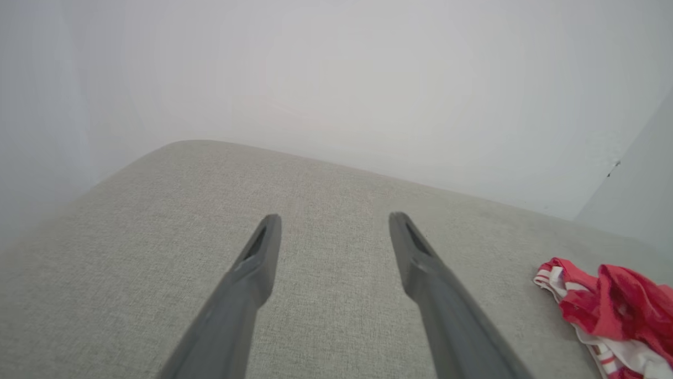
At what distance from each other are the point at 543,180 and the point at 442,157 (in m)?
0.289

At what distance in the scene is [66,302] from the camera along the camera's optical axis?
19.9 centimetres

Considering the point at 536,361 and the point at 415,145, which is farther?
the point at 415,145

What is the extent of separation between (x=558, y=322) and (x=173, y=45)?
74.5 cm

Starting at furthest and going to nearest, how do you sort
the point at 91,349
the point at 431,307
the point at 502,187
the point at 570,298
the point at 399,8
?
the point at 502,187 → the point at 399,8 → the point at 570,298 → the point at 91,349 → the point at 431,307

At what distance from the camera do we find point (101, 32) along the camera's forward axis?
0.513 m

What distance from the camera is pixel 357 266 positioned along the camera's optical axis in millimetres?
279

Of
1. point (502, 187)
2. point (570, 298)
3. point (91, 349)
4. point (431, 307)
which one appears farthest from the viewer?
point (502, 187)

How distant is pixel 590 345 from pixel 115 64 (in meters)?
0.871

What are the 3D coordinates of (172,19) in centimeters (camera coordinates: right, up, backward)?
(-31.9, 33.0, -50.4)

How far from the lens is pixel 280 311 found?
22.9cm

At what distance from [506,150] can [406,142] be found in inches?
9.74

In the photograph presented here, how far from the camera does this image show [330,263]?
0.908 ft

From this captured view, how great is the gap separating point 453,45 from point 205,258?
1.862ft

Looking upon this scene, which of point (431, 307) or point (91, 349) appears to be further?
point (91, 349)

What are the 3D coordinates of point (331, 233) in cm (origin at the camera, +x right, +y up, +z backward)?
(-0.6, -5.0, -31.4)

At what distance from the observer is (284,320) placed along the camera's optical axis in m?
0.223

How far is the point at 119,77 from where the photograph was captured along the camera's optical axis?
563 mm

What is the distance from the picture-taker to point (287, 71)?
1.832ft

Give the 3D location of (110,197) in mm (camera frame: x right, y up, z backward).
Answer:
(-263, -10, -310)

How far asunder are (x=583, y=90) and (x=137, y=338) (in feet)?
2.775

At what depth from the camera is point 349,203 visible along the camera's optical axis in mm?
375

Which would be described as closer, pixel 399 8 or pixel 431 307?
pixel 431 307
